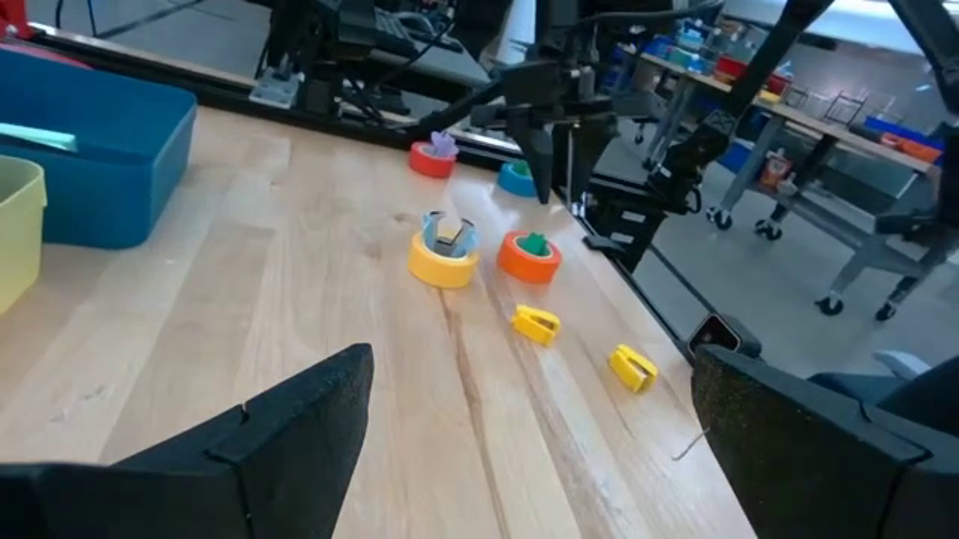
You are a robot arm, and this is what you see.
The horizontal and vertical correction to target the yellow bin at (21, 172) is 275 mm left and 16 mm up.
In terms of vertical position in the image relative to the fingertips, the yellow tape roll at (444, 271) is further up.
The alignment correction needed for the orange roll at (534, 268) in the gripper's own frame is 38 mm right and 101 mm down.
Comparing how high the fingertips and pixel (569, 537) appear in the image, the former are higher.
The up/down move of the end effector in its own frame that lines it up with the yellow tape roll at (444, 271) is 85 mm down.
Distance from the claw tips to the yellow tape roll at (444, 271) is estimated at 313 mm.
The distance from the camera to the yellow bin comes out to 275 mm.
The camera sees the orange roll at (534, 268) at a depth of 476 mm.
